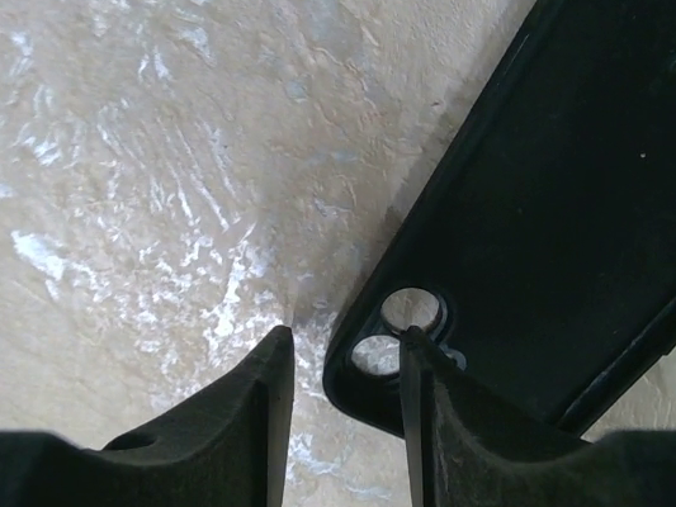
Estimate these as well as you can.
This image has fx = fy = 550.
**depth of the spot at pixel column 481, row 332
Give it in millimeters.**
Somewhere near 147 mm.

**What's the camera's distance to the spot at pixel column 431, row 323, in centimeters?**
15.4 cm.

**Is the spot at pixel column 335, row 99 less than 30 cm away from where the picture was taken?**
yes

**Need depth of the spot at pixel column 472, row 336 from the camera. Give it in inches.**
Its depth is about 5.8 in.

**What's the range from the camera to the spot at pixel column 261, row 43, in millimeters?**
126 mm.

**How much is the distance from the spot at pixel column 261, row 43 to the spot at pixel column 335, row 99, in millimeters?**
roughly 20 mm

